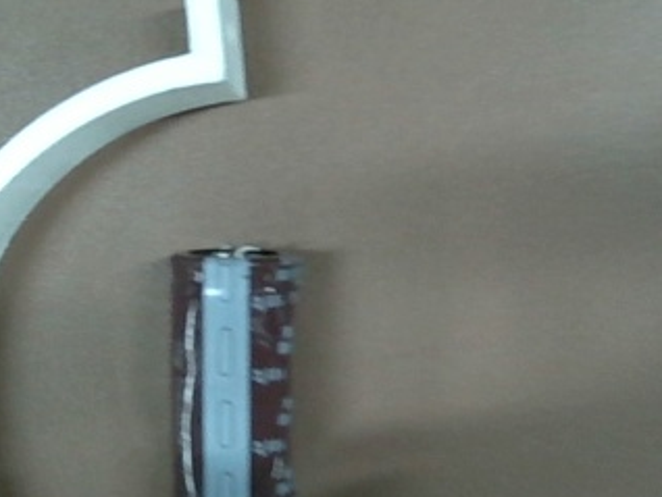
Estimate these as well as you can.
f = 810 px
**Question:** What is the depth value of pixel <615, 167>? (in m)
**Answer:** approx. 0.198 m

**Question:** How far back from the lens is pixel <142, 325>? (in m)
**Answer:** approx. 0.206 m

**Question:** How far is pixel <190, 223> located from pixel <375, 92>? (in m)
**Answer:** approx. 0.056 m

